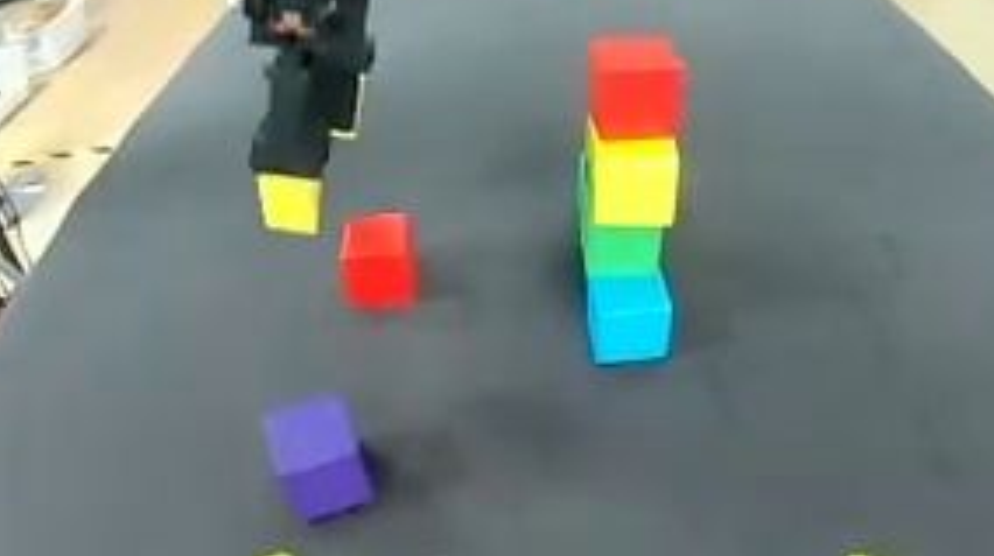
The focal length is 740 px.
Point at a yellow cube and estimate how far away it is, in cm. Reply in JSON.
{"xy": [638, 169], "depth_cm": 26.4}
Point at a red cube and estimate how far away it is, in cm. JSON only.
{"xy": [631, 64], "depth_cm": 25.4}
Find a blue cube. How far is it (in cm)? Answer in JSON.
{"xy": [631, 309], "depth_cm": 29.3}
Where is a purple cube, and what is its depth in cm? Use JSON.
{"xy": [313, 438], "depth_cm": 23.9}
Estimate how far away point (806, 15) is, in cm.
62.2
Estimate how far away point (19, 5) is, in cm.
317.1
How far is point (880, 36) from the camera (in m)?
0.60
